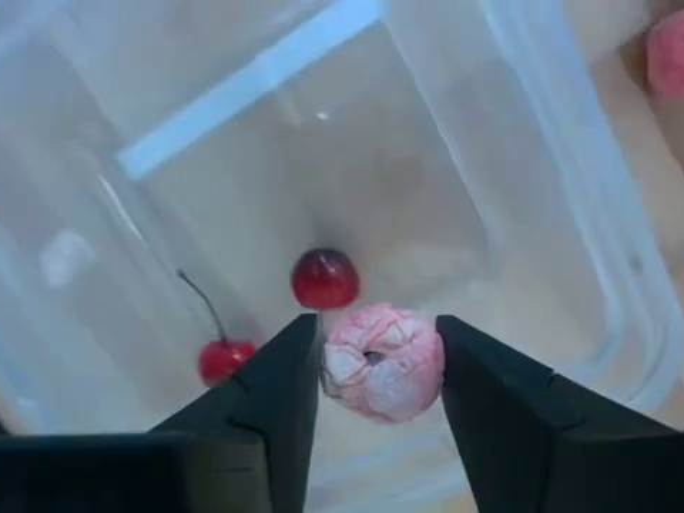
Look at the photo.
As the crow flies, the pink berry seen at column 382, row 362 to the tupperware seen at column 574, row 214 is 4.6 inches.
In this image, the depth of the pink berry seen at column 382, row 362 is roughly 3.6 inches.
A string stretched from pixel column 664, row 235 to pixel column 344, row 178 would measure 4.8 inches.
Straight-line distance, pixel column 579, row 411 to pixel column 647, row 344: 5.8 inches.
